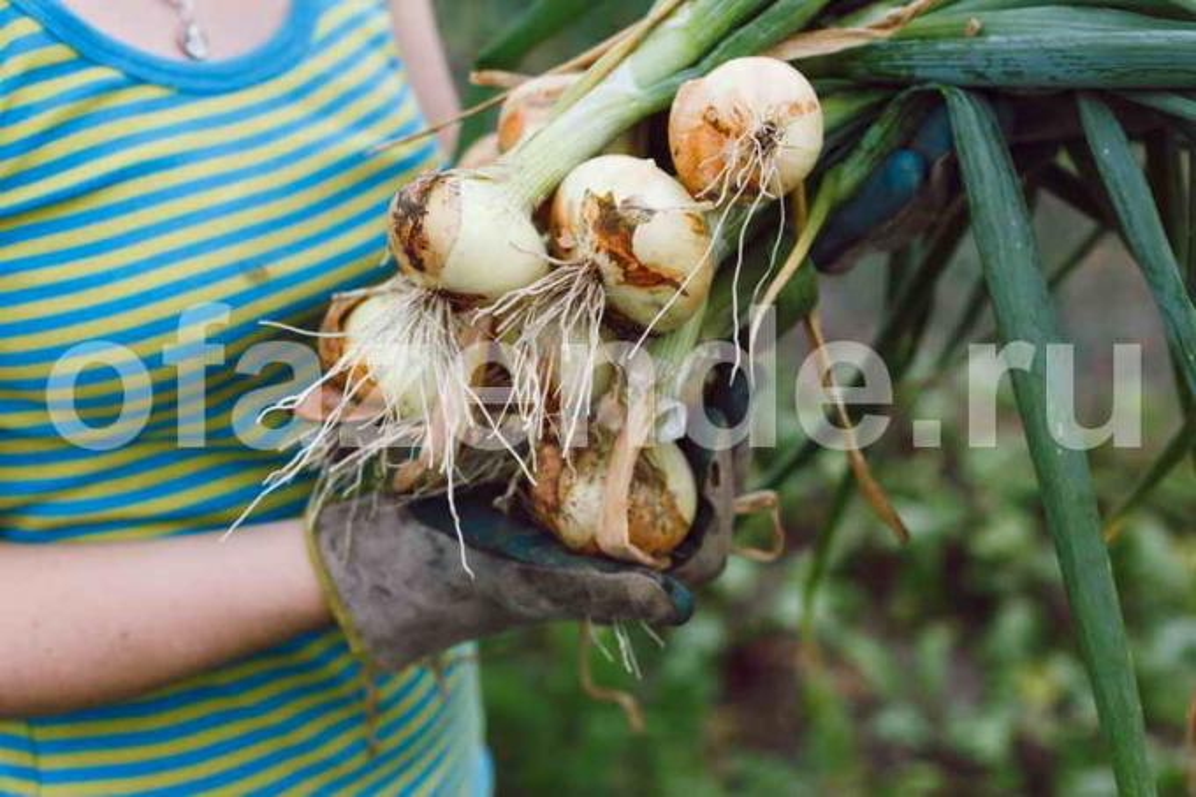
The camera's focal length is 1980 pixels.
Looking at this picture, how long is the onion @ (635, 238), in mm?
82 mm
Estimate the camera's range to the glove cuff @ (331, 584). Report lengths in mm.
969 mm
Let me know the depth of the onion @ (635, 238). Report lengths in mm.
871 mm
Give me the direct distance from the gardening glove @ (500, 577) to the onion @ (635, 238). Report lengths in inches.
7.4 in
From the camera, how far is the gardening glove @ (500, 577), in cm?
95.1 cm
